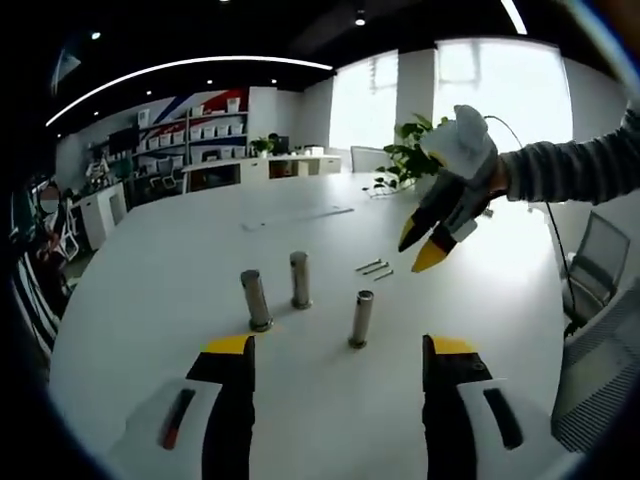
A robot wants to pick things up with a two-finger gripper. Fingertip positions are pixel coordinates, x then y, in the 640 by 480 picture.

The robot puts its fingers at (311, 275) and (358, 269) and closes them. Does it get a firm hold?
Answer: No

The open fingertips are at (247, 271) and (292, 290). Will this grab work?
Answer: No

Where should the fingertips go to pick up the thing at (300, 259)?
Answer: [[281, 281], [318, 279]]

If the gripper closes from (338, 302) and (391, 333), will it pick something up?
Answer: Yes

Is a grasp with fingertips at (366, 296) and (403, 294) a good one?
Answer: No

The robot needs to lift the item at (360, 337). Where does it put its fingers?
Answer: [[341, 317], [380, 324]]

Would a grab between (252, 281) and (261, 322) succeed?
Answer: Yes

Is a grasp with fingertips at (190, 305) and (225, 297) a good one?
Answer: No

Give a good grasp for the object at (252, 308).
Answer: [[235, 304], [275, 296]]

